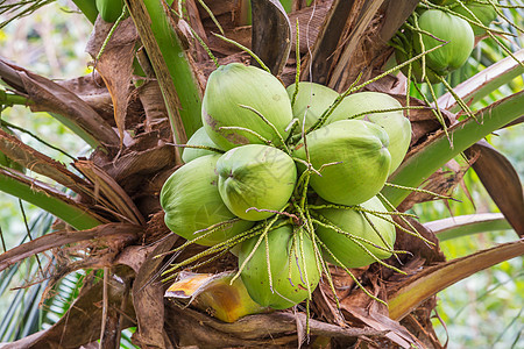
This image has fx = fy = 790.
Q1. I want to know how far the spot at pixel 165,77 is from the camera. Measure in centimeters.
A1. 198.7 centimeters

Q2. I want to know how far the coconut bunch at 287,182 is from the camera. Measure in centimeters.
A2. 162.1 centimeters

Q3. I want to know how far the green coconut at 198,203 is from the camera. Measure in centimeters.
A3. 169.7 centimeters

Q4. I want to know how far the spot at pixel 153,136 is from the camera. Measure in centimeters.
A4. 226.8 centimeters

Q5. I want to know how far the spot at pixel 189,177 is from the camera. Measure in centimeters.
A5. 171.2 centimeters

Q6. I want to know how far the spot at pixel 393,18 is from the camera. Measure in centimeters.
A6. 208.1 centimeters

